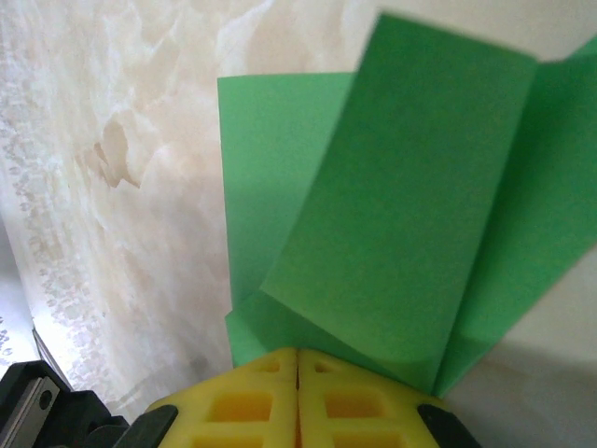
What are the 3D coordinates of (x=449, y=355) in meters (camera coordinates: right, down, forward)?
(0.026, 0.022, 0.063)

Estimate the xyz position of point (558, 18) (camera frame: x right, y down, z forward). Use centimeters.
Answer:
(3.0, -2.4, 4.2)

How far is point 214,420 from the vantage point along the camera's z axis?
0.205 ft

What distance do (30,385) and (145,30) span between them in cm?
12.1

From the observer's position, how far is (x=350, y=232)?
0.067 metres

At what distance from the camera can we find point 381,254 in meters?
0.064

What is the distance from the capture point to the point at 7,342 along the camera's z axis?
610 millimetres

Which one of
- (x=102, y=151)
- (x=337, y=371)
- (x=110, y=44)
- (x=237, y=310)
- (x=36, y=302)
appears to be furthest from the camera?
(x=36, y=302)

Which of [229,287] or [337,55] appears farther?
[229,287]

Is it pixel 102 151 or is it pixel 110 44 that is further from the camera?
pixel 102 151

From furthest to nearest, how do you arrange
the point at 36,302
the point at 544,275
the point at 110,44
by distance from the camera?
the point at 36,302 → the point at 110,44 → the point at 544,275

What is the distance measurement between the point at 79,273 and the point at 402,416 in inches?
10.33

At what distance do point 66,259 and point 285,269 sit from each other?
263 millimetres

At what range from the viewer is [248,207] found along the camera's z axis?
0.094 meters

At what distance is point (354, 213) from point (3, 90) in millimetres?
353

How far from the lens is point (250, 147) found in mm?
87

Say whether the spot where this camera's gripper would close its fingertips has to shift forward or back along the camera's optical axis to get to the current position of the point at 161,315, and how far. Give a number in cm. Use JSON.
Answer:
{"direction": "forward", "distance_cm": 6.6}

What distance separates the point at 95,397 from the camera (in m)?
0.141

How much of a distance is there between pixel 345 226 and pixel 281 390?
3.3cm

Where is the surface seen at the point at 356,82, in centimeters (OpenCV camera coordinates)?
(1.0, -2.4, 6.0)

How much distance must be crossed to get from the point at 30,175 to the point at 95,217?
164 millimetres

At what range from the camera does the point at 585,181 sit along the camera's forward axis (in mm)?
44

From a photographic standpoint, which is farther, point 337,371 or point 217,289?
point 217,289

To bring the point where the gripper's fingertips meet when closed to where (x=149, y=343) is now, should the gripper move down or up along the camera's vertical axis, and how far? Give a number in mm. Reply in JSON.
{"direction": "down", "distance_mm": 23}

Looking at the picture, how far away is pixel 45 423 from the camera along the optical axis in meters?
0.123

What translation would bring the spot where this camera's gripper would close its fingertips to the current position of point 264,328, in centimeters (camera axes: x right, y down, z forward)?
(-1.0, -0.9, 0.3)

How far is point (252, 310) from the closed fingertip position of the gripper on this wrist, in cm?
2.0
